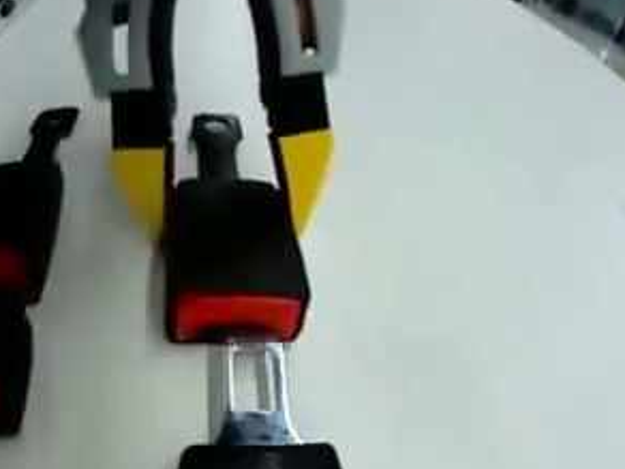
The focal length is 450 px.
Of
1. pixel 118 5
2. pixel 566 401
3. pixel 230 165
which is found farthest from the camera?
pixel 230 165

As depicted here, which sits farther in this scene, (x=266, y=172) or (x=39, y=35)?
(x=39, y=35)

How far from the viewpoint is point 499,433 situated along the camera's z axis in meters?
0.160

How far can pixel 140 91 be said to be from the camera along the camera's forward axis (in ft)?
0.485

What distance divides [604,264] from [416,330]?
18.3cm

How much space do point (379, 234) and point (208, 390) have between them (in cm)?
11.8

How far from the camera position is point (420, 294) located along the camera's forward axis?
0.203m

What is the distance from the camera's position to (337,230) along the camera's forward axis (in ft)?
0.720

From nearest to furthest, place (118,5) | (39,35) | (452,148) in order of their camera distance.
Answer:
(118,5)
(452,148)
(39,35)

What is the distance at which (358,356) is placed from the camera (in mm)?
171

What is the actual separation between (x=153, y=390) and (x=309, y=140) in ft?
0.352

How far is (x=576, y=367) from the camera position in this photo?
0.197 m

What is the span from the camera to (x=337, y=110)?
1.022 ft

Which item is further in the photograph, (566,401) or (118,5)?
(566,401)

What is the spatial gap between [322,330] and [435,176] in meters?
0.148

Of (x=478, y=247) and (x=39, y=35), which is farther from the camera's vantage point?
(x=39, y=35)

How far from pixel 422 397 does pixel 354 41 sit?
37.5 centimetres

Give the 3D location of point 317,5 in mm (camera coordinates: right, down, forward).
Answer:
(5, -83, 150)

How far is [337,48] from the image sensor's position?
159mm

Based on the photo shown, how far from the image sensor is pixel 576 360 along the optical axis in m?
0.199

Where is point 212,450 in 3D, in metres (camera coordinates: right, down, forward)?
(-0.027, 0.059, 0.112)

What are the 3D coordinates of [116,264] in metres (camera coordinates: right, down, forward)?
(-0.081, 0.011, 0.176)

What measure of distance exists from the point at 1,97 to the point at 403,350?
30.6 centimetres
